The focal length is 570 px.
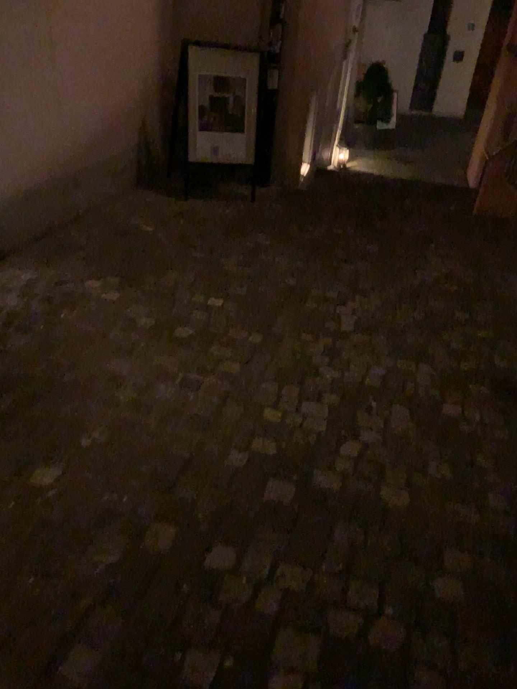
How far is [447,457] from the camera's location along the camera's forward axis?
205cm

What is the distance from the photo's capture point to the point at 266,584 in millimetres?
1530

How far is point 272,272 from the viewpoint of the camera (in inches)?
137

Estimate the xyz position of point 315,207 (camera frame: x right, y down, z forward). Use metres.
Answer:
(0.48, -1.08, 4.74)

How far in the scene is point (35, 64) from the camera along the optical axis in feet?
10.1

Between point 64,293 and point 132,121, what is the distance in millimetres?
2057

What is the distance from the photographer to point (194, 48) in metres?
4.29

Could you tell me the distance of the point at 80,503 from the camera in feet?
5.64

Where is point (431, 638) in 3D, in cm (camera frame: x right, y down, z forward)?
(43, 75, 142)

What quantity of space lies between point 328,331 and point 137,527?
153 centimetres

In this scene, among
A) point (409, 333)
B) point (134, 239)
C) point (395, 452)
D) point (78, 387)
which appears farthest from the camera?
point (134, 239)

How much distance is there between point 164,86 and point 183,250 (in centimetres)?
191

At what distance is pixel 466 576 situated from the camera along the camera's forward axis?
62.9 inches

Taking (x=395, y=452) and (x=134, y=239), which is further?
(x=134, y=239)

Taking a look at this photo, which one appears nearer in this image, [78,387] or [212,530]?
[212,530]

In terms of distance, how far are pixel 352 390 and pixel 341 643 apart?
1.16 meters

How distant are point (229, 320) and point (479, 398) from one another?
1.23 meters

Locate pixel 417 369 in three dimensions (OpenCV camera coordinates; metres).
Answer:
(0.73, 0.15, 2.62)

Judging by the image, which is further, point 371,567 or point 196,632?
point 371,567

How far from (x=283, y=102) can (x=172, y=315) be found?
294 centimetres

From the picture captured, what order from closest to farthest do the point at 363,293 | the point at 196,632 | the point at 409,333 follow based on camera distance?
the point at 196,632 < the point at 409,333 < the point at 363,293

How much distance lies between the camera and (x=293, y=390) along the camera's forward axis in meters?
2.38

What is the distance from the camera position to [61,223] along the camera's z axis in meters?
3.67
